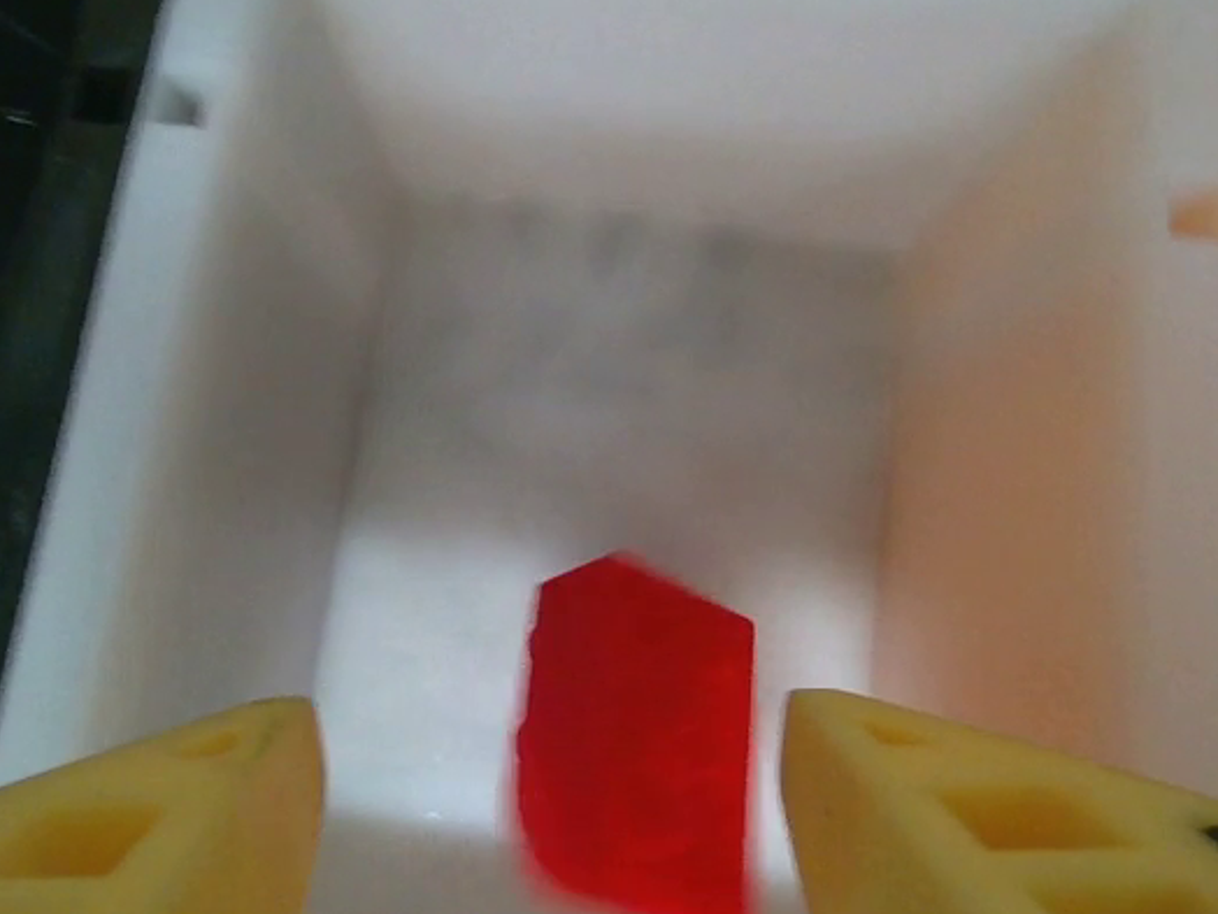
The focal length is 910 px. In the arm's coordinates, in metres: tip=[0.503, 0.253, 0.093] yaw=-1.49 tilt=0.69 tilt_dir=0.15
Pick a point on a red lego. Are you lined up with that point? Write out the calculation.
Red lego: pixel (633, 743)
Spot straight below the gripper: (564, 707)
Offset right in the image ≈ 0.010 m
Offset up in the image ≈ -0.005 m
Image right, in the arm's axes = (cos(yaw), sin(yaw)) = (cos(-1.49), sin(-1.49)) = (0.081, -0.997)
Image up, in the arm's axes = (-sin(yaw), cos(yaw)) = (0.997, 0.081)
Move = offset right * image right + offset up * image up = 0.010 * (0.081, -0.997) + (-0.005) * (0.997, 0.081) = (-0.004, -0.010) m
Target = tip + move = (0.503, 0.253) + (-0.004, -0.010) = (0.499, 0.243) m
Distance to move = sqrt((-0.004)^2 + (-0.010)^2) = 0.011 m
Lined up (within 0.02 m)? 0.011 < 0.02, so yes
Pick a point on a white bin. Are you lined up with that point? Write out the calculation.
White bin: pixel (721, 91)
Spot straight below the gripper: (564, 707)
Offset right in the image ≈ 0.025 m
Offset up in the image ≈ 0.084 m
Image right, in the arm's axes = (cos(yaw), sin(yaw)) = (cos(-1.49), sin(-1.49)) = (0.081, -0.997)
Image up, in the arm's axes = (-sin(yaw), cos(yaw)) = (0.997, 0.081)
Move = offset right * image right + offset up * image up = 0.025 * (0.081, -0.997) + 0.084 * (0.997, 0.081) = (0.086, -0.018) m
Target = tip + move = (0.503, 0.253) + (0.086, -0.018) = (0.589, 0.235) m
Distance to move = sqrt(0.086^2 + (-0.018)^2) = 0.088 m
Lined up (within 0.02 m)? 0.088 >= 0.02, so no
